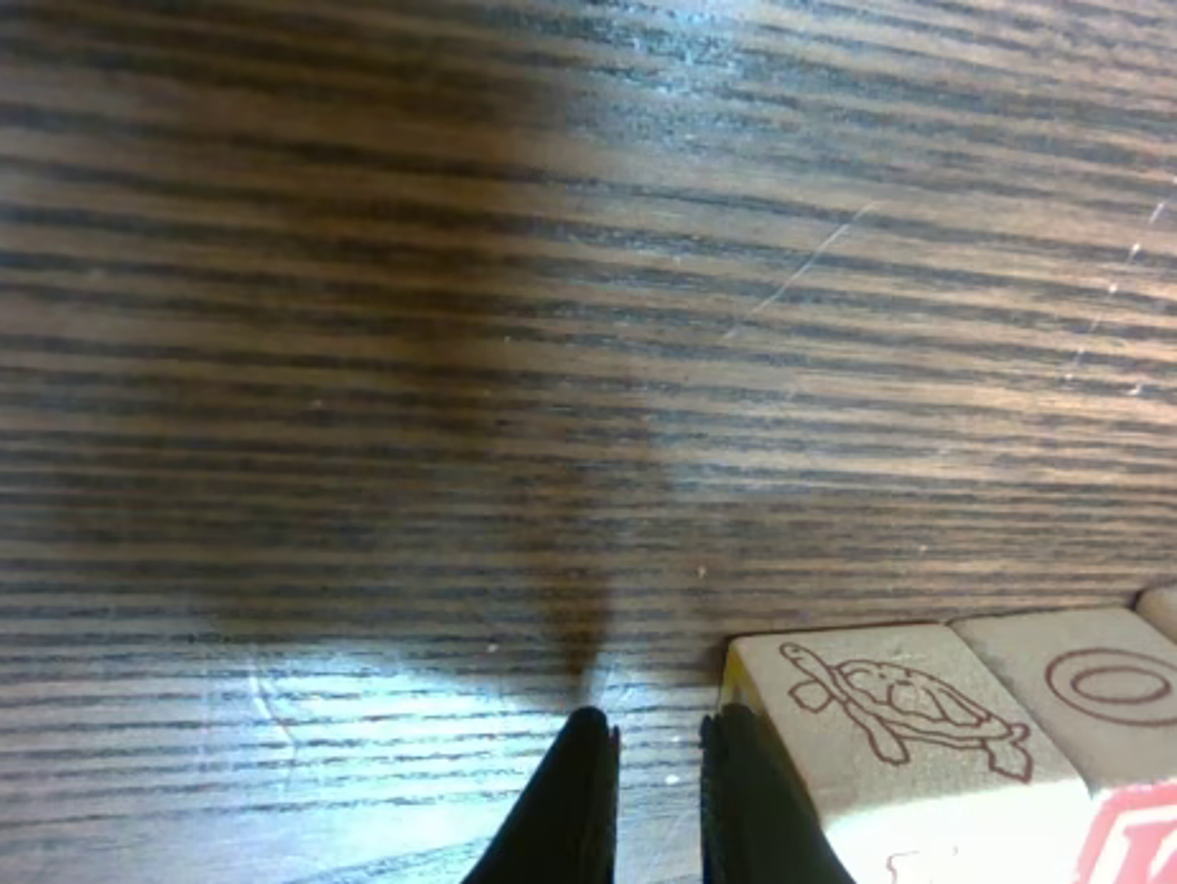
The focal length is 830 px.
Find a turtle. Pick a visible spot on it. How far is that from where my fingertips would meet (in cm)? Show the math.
Where the fingertips would meet: at (642, 754), depth ≈ 9.5 cm
Turtle: at (905, 704), depth ≈ 9.3 cm
Ahead = object depth - fingertip depth = 9.3 - 9.5 = -0.2 cm
Right of the fingertips ≈ 3.0 cm
Down from the fingertips ≈ -0.6 cm
Straight-line distance = √(ahead² + right² + down²) = √((-0.2)² + 3.0² + (-0.6)²) = 3.1 cm
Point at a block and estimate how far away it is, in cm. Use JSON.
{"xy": [943, 788], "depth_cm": 8.3}
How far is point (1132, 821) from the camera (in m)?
0.088
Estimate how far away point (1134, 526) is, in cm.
11.0
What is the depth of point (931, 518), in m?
0.102
